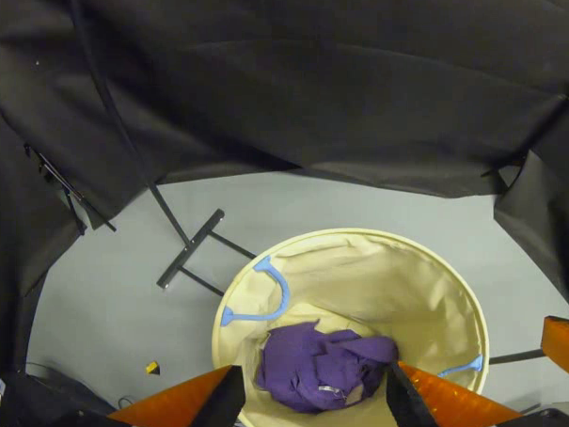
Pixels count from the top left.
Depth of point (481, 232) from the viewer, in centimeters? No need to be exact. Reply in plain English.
Along the camera's viewing axis, point (481, 232) is 94 cm out.
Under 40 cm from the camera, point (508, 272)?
no
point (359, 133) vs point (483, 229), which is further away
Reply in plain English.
Out of point (359, 133) and point (483, 229), the one further from the camera is point (483, 229).
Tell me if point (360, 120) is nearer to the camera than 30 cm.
no
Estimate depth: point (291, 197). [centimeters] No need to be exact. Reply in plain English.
From where the picture was taken, point (291, 197) is about 100 cm away.
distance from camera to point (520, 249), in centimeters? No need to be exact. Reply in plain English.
Along the camera's viewing axis, point (520, 249) is 91 cm out.
